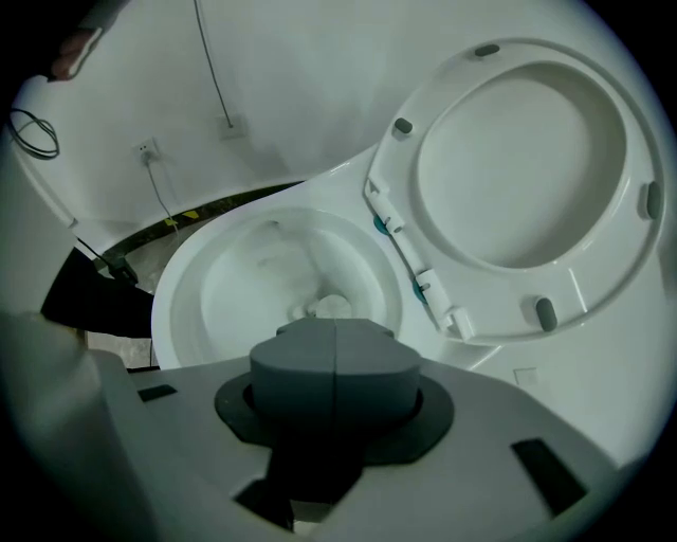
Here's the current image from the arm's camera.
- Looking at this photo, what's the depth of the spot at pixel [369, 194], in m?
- About 0.288 m
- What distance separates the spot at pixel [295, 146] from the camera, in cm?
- About 59.5 cm
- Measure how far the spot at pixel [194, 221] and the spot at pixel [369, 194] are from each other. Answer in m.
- About 0.811 m
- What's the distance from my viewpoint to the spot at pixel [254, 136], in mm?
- About 468 mm
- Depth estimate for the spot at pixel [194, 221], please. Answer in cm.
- About 58.9 cm
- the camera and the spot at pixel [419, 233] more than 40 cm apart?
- No
